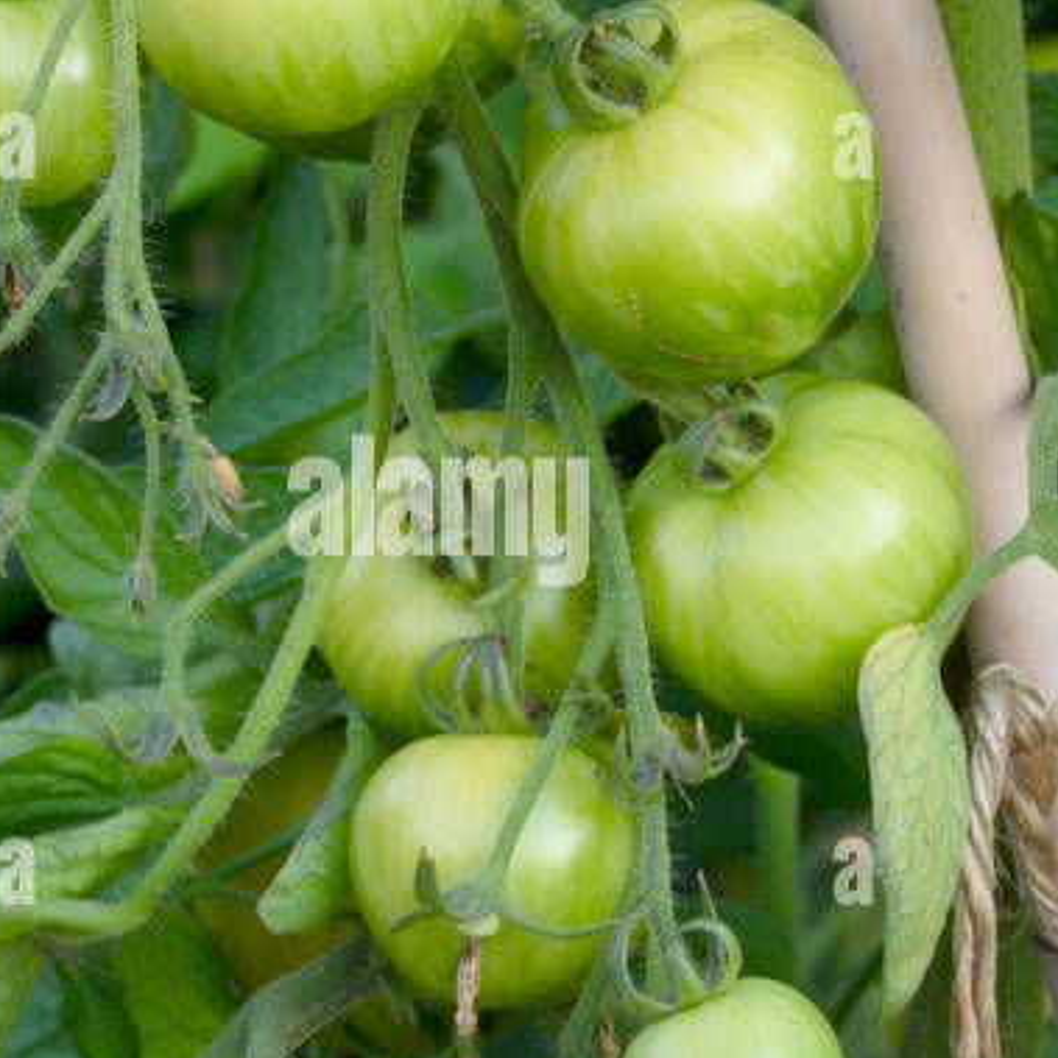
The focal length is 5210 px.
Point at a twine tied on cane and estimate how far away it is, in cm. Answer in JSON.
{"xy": [1028, 819], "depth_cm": 71.8}
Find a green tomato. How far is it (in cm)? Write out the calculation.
Position in the image: (704, 196)
Endpoints: (609, 361), (808, 26)
Span in the image = sqrt((808 - 609)^2 + (361 - 26)^2) = 390 px
Actual span: about 4.9 cm
Distance = focal length * actual span / span in the image = 5210 * 4.9 / 390 = 65.5 cm
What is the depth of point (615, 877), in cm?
68.9
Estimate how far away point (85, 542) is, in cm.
75.8
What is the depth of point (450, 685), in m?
0.696
